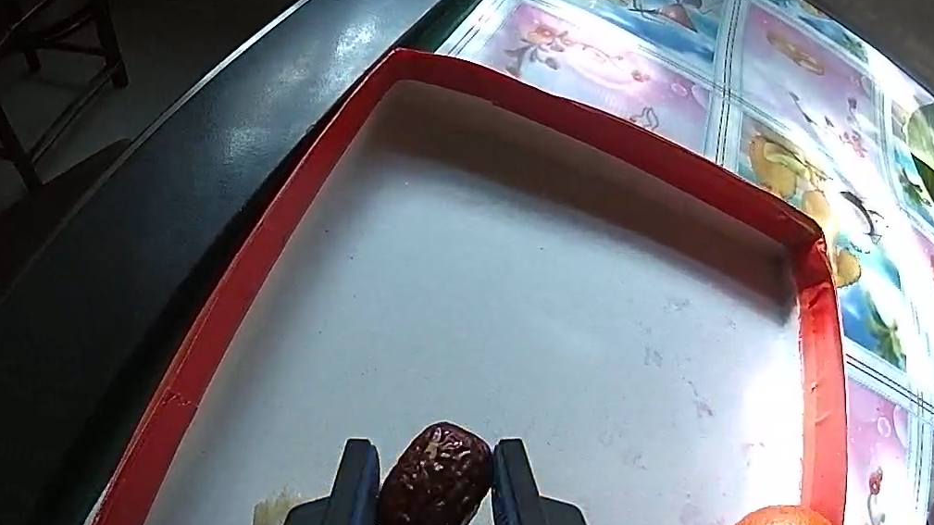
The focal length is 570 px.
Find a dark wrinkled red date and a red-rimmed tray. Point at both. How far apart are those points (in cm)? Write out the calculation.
Dark wrinkled red date: pixel (434, 486), depth: about 11.1 cm
Red-rimmed tray: pixel (826, 350), depth: about 18.1 cm
Gap across the image: about 15.1 cm
Depth gap = 18.1 - 11.1 = 7.0 cm
Straight-line distance = sqrt(gap across the image^2 + depth gap^2) = sqrt(15.1^2 + 7.0^2) = 16.6 cm
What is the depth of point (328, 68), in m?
0.236
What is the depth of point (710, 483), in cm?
17.2
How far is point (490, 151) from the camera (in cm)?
22.2
